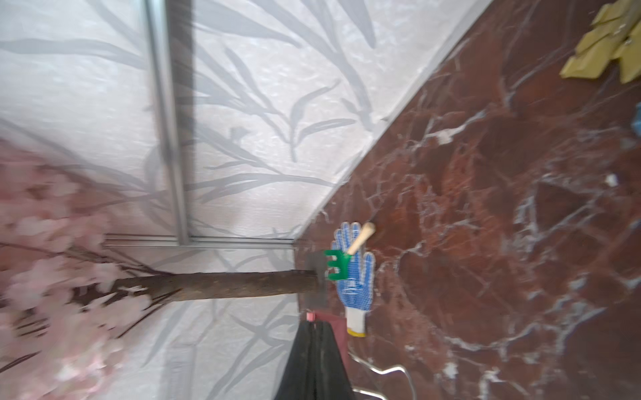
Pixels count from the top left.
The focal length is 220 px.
**what depth is the point at (422,329) at
I need it in centimetres. No need to be exact. Write numbers in words.**
Thirty-three centimetres.

**I'd like the distance from the camera to the point at (282,53). I need it in centimetres. No need to be exact. Write numbers in words.**
Thirty-five centimetres.

**Which lies at the greater depth: the point at (524,93) or the point at (350,179)?**
The point at (350,179).

**Calculate the distance from the point at (339,266) to the point at (524,93). I need it in centimetres. No need to be exact. Write numbers in words.**
Forty-one centimetres.

**From where this photo was taken, how far away is the point at (339,266) (centimetres)? No need to be exact. Write numbers in words.**
Fifty-two centimetres.

